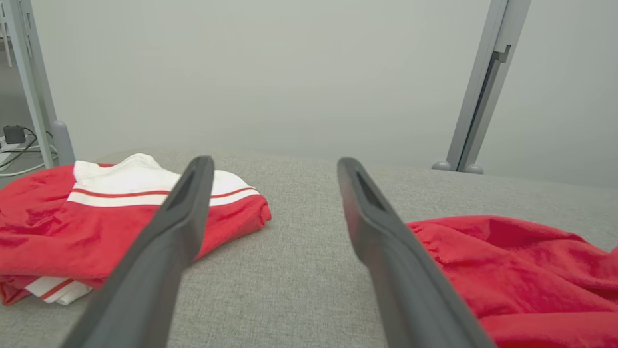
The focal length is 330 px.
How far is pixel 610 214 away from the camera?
38.8 centimetres

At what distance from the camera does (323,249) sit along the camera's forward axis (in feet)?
0.96

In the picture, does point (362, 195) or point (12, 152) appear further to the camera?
point (12, 152)

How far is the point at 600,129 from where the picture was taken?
697mm

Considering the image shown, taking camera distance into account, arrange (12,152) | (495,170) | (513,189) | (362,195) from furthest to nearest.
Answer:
(12,152) > (495,170) > (513,189) > (362,195)

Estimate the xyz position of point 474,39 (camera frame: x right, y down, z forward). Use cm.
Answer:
(32.1, -26.2, 63.1)

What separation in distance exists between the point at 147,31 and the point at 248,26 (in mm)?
228

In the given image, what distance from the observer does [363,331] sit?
0.758ft

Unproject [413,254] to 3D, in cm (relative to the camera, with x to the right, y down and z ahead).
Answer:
(2.2, 1.7, 7.4)

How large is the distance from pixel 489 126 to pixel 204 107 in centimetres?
63.4

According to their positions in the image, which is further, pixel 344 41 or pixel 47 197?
pixel 344 41

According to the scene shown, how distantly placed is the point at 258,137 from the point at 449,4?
0.48 metres

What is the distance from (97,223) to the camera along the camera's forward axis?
237 millimetres

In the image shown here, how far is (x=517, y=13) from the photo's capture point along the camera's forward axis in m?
0.60

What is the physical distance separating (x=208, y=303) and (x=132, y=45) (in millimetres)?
671

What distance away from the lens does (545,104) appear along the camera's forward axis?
68.2 centimetres

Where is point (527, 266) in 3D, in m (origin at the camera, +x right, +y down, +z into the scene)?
(0.157, 0.066, 0.250)

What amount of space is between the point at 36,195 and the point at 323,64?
554mm

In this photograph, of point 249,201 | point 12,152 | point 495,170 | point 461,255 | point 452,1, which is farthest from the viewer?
point 12,152

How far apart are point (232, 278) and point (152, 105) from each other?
0.64 meters

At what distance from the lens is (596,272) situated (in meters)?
0.25

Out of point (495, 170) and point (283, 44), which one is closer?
point (283, 44)

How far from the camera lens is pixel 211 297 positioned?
0.800ft
